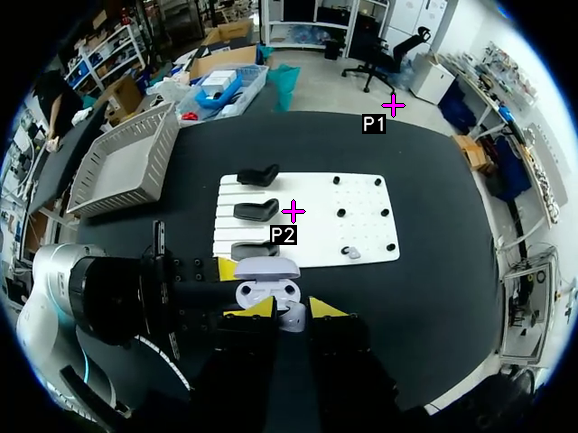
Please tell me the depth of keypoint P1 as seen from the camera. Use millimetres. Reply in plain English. About 1577 mm.
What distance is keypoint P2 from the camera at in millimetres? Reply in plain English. Approximately 297 mm.
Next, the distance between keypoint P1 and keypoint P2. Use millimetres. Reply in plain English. I'd say 2150 mm.
